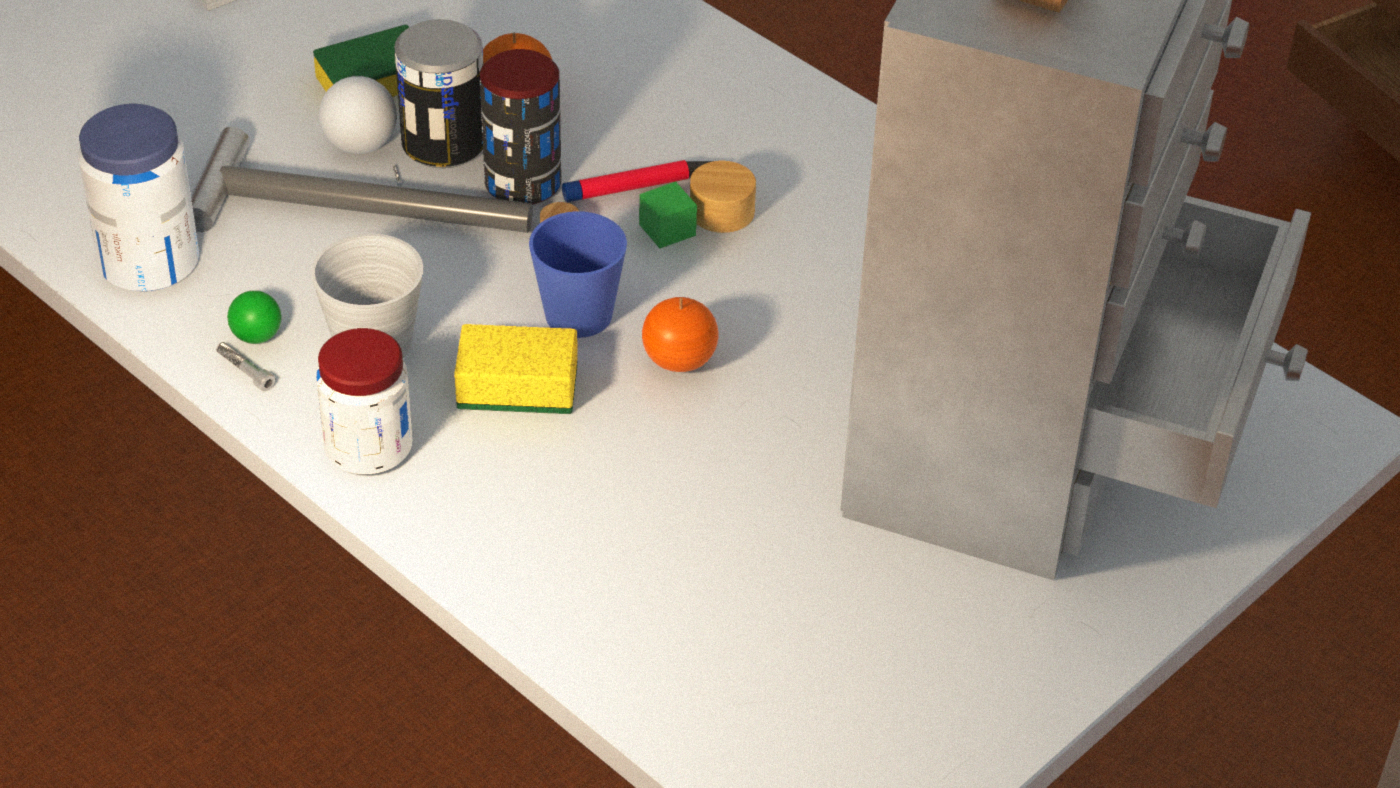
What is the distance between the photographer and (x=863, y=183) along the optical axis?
223.9cm

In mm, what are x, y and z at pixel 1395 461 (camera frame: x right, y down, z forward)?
(543, 53, 2022)

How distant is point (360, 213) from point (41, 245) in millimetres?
265

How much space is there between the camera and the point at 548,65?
7.045 ft

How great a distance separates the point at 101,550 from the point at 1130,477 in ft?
4.64

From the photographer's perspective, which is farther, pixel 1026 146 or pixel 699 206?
pixel 699 206

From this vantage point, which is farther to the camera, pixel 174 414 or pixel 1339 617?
pixel 174 414

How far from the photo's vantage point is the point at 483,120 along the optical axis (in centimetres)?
216.3

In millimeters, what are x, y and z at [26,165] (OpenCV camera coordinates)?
(-580, -197, 2229)

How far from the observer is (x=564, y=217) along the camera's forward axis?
6.825ft

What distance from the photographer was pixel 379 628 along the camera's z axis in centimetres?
279.6

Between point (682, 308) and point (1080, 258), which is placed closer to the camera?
point (1080, 258)

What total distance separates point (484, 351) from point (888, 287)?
0.38 m

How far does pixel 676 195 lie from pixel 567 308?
16.7 cm

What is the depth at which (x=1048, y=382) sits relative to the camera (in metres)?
1.79

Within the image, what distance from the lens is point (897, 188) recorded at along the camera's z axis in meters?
1.72

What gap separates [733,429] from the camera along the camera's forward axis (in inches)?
79.49
